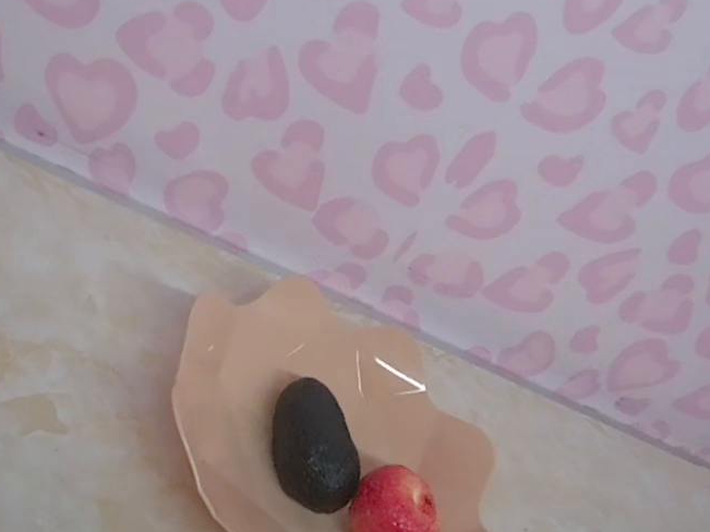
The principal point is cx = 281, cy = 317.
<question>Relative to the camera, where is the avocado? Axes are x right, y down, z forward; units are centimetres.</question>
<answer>(3.3, 6.9, 48.0)</answer>
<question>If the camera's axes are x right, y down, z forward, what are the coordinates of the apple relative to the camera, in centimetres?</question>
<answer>(8.2, 10.8, 45.9)</answer>
